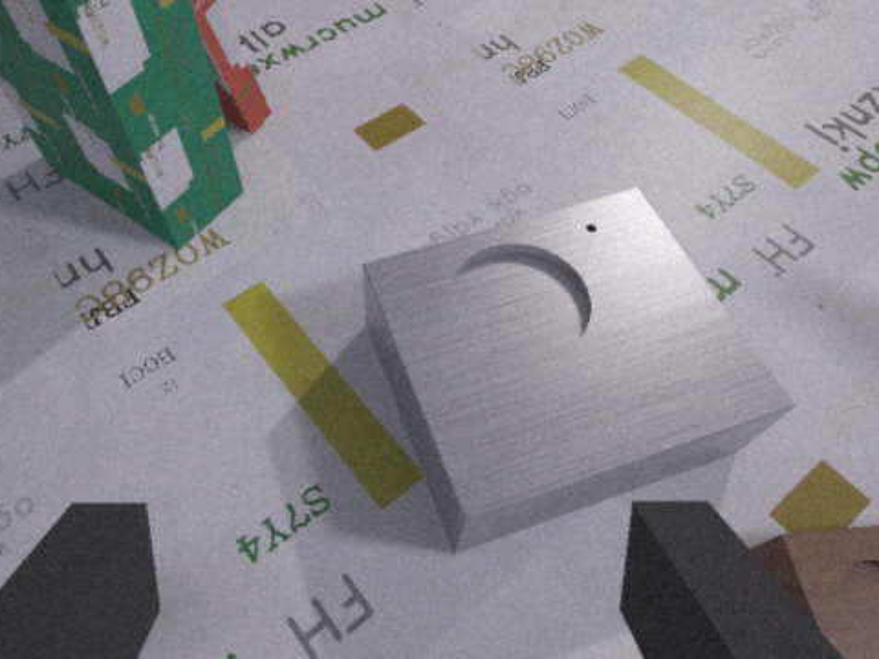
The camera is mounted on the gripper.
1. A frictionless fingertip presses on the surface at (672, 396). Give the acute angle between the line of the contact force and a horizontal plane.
90 deg
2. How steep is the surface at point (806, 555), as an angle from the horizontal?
0 deg
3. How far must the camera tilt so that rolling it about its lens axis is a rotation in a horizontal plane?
31 deg
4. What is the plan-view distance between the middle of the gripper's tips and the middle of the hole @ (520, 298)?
10 centimeters
